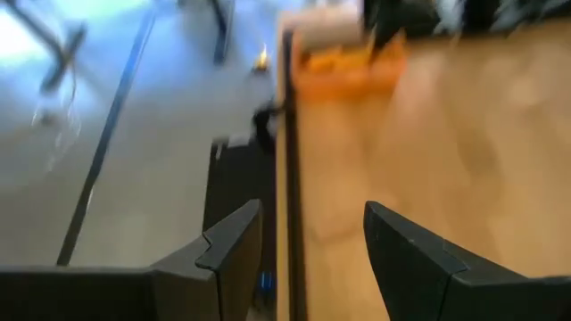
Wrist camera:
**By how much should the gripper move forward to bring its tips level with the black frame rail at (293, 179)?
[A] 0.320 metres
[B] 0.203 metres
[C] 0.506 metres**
[A] 0.320 metres

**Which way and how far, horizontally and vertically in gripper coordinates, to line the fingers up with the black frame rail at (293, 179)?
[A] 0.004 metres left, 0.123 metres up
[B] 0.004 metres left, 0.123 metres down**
[B] 0.004 metres left, 0.123 metres down

